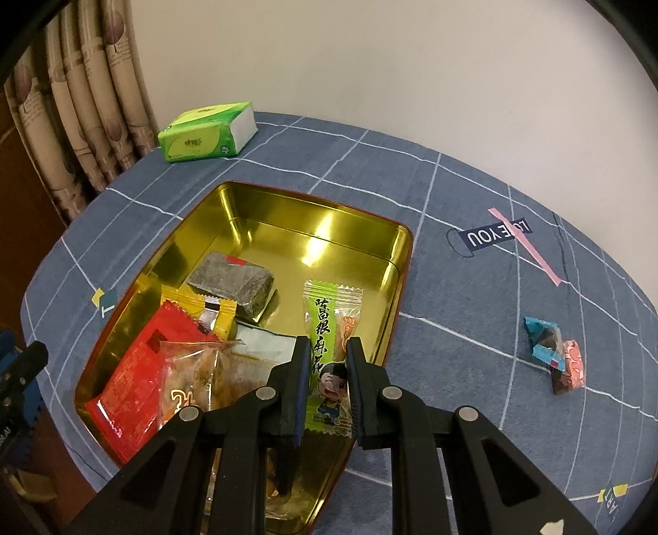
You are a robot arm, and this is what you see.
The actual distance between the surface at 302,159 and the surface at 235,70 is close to 321 mm.
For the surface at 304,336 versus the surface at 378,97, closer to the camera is the surface at 304,336.
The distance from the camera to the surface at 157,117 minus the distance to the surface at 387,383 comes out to 481 mm.
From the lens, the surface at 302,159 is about 315 mm away.
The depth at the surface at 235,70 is 370 mm.
